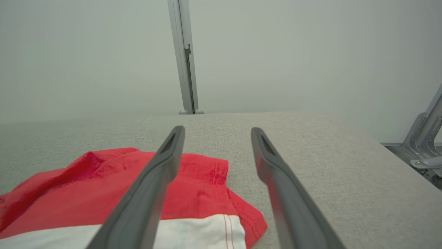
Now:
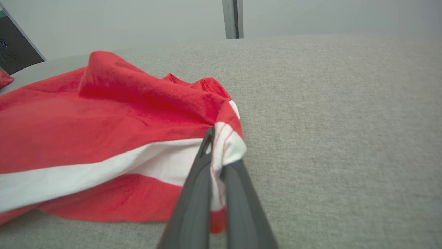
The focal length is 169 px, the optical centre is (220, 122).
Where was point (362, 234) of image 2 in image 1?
out of view
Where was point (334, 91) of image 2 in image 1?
[247, 170]
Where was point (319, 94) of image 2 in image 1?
[237, 174]
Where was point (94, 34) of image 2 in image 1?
[53, 96]
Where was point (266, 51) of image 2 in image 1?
[206, 131]
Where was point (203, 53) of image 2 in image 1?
[156, 133]
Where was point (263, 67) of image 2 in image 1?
[201, 148]
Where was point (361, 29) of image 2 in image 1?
[287, 102]
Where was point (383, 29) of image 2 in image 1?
[302, 102]
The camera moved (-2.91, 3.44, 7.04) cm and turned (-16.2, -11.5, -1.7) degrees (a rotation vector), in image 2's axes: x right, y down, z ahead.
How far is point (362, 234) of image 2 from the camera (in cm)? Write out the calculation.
Match in image 1: out of view, so can't triangulate
Depth ≈ 9.0 cm
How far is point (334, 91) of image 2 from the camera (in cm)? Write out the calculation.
Match in image 1: (247, 170)
Lens distortion: small
Corrected for the turn = (247, 170) rotated by (16.2, 11.5, 1.7) degrees = (281, 123)
Disparity in x = 281 - 334 = -53 px
Pixels from centre = 281 - 220 = 61 px
Depth = (focal length · move right - pixels from centre · move ahead) / disparity = (169 · (-2.91) - 61 · 7.04) / (-53) = (-491.79 - 429.44) / (-53) = -921.23 / (-53) = 17.4 cm
